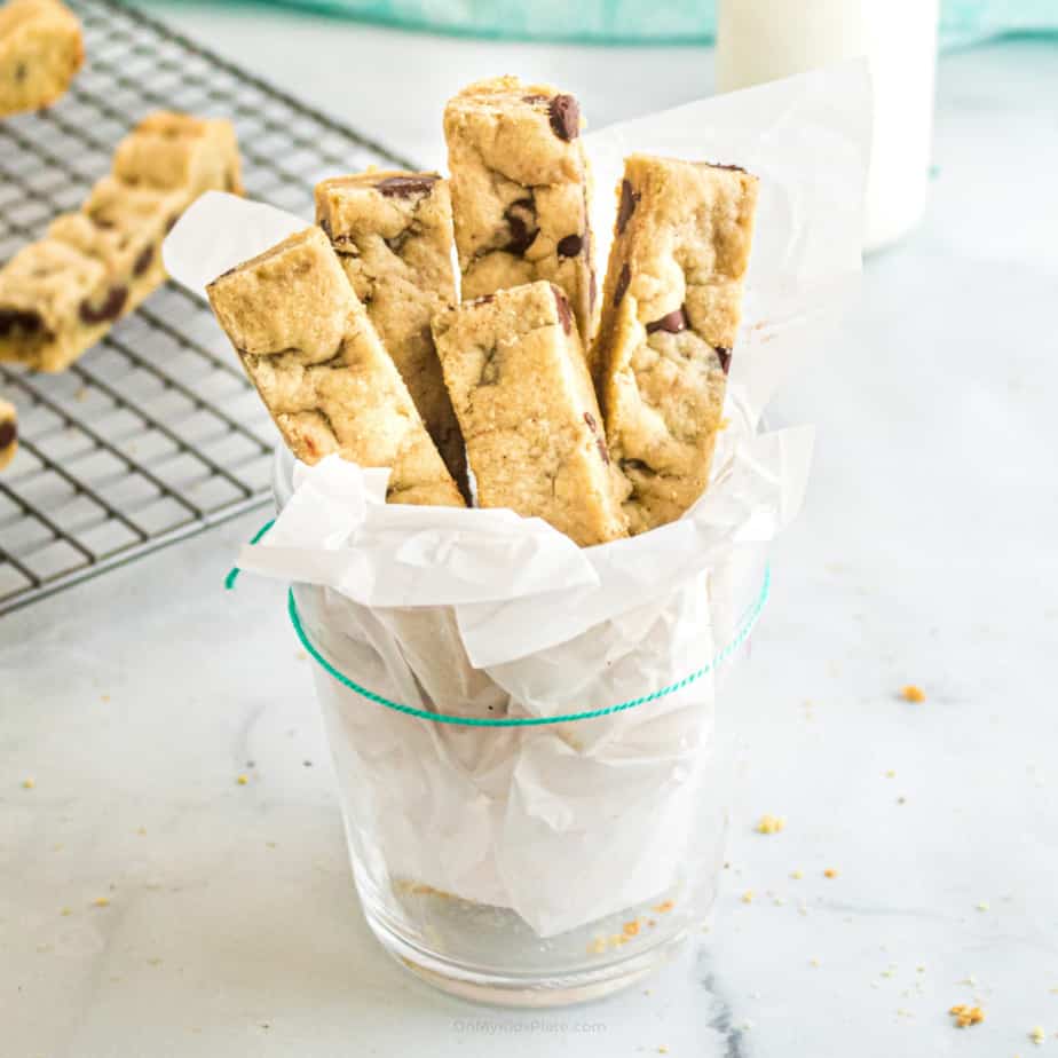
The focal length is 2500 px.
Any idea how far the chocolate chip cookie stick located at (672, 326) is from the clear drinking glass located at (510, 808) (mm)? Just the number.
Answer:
92
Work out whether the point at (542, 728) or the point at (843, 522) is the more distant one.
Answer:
point at (843, 522)
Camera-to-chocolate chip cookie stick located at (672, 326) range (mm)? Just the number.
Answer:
447
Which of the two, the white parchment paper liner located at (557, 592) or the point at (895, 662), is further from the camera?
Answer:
point at (895, 662)
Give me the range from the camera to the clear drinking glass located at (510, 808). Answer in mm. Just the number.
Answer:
451
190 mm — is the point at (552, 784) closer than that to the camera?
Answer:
No.
